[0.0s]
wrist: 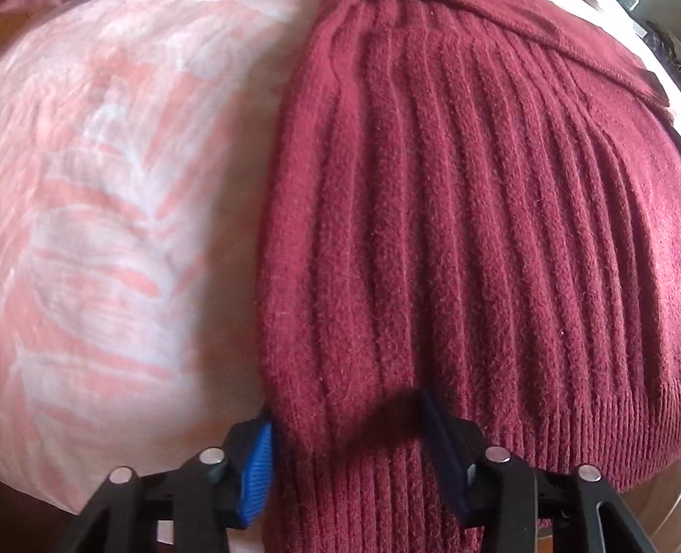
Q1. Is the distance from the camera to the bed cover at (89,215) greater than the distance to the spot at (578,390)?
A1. yes

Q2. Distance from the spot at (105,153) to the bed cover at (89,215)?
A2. 4.3 centimeters

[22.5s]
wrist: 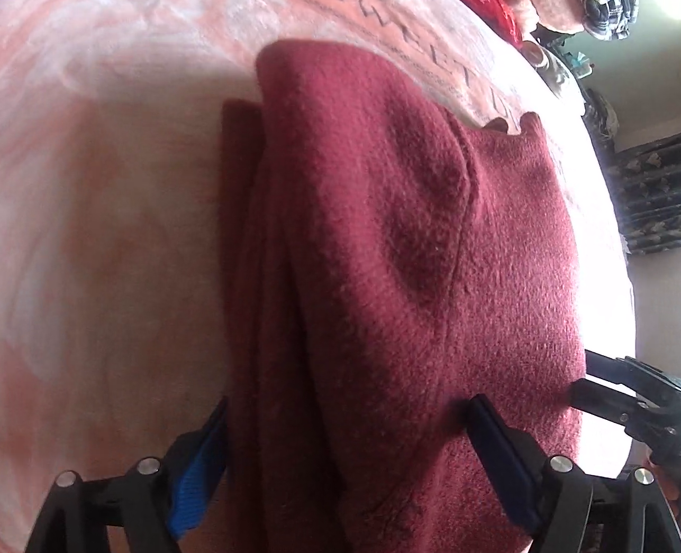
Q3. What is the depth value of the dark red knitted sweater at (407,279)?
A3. 10.6 centimeters

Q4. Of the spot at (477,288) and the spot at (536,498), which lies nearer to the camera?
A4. the spot at (536,498)

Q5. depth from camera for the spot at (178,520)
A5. 5.3 centimeters

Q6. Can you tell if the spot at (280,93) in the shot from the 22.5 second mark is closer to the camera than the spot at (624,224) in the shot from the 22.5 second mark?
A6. yes

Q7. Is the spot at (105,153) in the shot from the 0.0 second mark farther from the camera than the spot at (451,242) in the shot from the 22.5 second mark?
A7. yes

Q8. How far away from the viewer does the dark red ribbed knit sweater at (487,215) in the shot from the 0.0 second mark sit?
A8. 12.9 centimeters

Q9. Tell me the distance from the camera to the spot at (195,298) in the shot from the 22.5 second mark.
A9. 11.4 centimeters

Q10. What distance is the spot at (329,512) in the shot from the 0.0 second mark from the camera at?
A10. 9.4 centimeters

